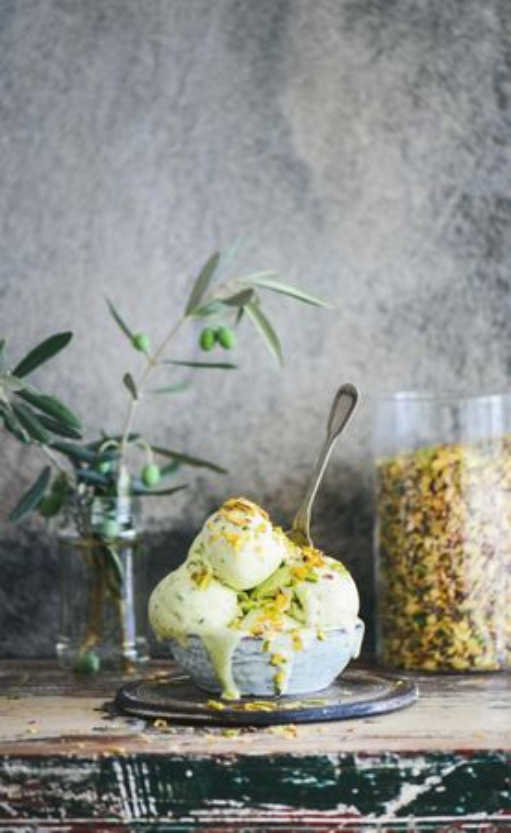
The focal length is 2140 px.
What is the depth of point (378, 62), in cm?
171.0
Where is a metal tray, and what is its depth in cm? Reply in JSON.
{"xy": [267, 711], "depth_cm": 132.4}
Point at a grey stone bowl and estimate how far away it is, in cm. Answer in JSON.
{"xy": [263, 672], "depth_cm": 135.3}
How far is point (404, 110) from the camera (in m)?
1.707
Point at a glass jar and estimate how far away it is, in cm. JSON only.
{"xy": [102, 587], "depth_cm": 158.5}
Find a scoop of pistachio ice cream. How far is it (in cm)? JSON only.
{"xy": [241, 545], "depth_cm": 138.1}
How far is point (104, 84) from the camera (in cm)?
171.4
